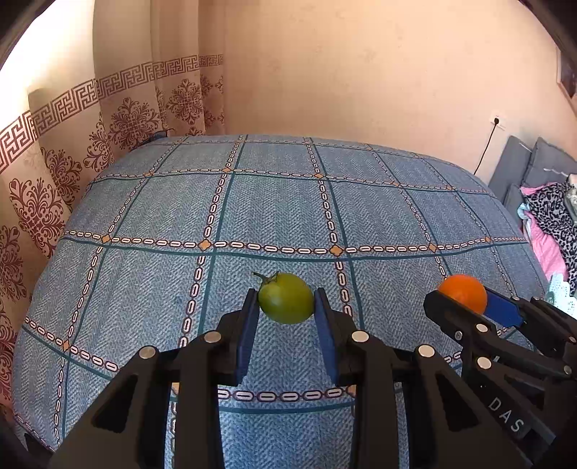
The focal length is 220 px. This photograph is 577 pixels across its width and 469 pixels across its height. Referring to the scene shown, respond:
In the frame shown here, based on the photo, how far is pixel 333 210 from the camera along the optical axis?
0.821 ft

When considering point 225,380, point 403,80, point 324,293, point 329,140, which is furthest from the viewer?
point 403,80

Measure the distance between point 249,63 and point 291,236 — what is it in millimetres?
920

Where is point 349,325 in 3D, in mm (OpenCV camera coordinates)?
(28, 38, 89)

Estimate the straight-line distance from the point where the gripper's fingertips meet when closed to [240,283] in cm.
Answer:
6.2

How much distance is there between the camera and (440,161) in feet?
1.346

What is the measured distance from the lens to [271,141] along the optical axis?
15.05 inches

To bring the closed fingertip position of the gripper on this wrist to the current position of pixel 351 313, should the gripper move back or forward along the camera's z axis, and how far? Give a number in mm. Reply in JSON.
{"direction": "forward", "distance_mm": 39}

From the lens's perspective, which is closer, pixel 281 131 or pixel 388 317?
pixel 388 317

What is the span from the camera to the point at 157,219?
0.217m

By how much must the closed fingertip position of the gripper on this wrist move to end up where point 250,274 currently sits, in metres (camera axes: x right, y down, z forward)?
(-0.030, -0.004, 0.056)

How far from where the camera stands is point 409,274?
20.0 cm

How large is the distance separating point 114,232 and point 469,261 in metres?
0.429

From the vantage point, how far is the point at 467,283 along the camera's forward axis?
102 mm

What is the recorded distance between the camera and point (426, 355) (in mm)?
61

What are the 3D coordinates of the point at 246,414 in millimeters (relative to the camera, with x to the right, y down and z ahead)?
(-26, 116, 110)

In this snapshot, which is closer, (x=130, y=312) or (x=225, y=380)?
(x=225, y=380)

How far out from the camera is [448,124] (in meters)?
0.827

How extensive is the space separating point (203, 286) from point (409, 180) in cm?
34.9

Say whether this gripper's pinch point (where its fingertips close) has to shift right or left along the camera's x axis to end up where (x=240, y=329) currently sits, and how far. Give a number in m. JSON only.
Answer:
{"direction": "left", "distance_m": 0.019}

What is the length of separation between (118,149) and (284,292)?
53.1 centimetres

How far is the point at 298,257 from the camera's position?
0.206 metres

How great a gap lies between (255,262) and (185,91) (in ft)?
1.936

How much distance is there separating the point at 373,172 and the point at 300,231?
0.632 ft

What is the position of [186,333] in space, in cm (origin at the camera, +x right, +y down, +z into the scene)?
(-7.5, 7.1, 14.3)

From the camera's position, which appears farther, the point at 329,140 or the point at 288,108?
the point at 288,108

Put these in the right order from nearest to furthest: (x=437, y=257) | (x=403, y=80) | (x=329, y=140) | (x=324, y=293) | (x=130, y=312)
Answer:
(x=324, y=293) < (x=130, y=312) < (x=437, y=257) < (x=329, y=140) < (x=403, y=80)
